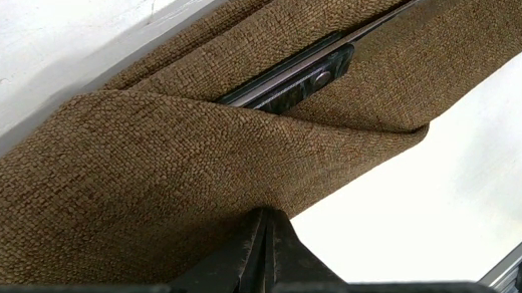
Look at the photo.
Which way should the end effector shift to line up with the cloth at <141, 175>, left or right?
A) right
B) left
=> B
